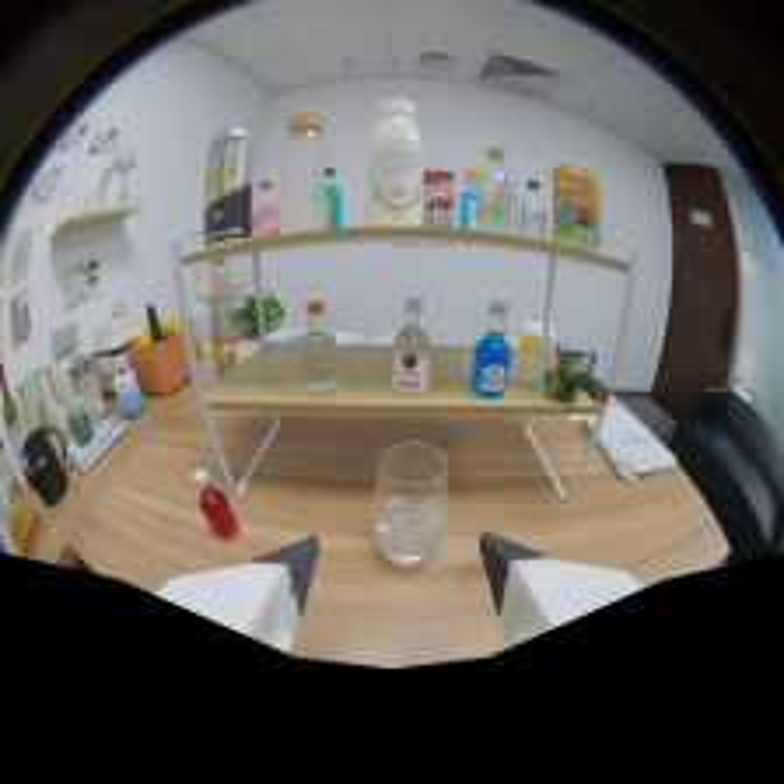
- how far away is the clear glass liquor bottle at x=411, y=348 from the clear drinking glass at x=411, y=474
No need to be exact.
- 0.13 meters
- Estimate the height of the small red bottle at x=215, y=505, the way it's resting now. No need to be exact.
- 0.10 meters
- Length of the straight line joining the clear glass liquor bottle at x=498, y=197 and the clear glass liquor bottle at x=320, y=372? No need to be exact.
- 0.25 meters
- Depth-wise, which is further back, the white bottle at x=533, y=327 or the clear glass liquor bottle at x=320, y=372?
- the white bottle
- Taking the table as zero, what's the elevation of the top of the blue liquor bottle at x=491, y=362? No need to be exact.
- 0.25 meters
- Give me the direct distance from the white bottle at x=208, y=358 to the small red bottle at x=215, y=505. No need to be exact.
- 0.59 meters
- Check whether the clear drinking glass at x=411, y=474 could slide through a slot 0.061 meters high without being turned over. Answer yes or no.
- no
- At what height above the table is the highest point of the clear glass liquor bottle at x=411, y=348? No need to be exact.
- 0.23 meters
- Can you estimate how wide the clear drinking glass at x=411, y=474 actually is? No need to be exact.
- 0.06 meters
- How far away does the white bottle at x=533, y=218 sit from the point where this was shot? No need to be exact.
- 0.31 meters
